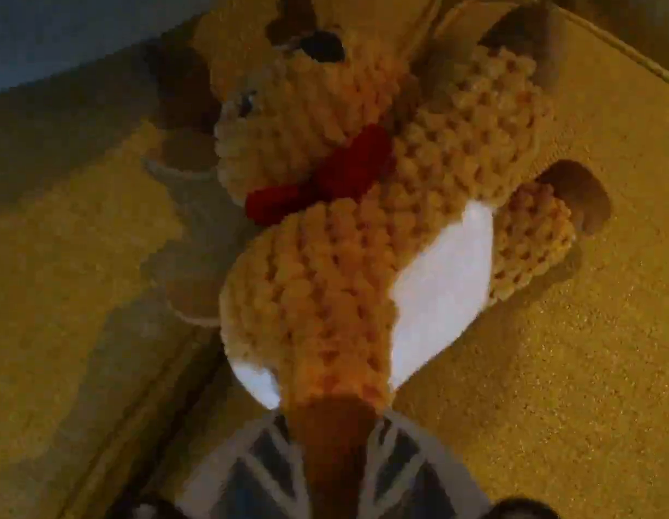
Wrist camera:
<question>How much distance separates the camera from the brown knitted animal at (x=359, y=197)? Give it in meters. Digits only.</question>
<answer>0.136</answer>
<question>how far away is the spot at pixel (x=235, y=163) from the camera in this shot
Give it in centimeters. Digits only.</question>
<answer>15.9</answer>
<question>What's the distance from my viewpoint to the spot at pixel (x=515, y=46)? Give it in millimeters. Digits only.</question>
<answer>131</answer>
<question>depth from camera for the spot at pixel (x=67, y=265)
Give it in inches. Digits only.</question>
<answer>6.8</answer>
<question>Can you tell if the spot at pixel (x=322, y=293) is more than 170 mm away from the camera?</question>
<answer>Nope.</answer>
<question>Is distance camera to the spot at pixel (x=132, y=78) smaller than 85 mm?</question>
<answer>Nope.</answer>
